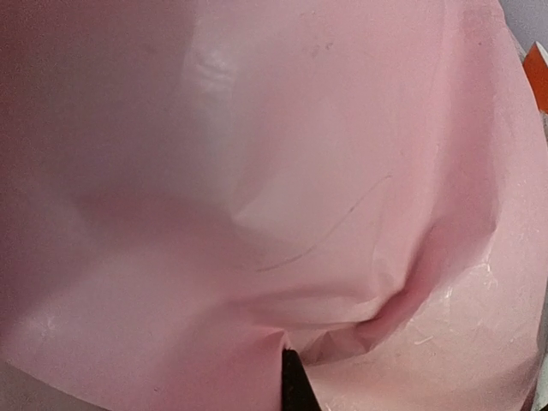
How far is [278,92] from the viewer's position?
8.6 centimetres

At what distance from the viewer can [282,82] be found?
3.35 inches

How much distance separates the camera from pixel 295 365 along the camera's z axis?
79mm

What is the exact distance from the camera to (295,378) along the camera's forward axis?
7.2cm

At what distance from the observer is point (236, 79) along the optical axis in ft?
0.27
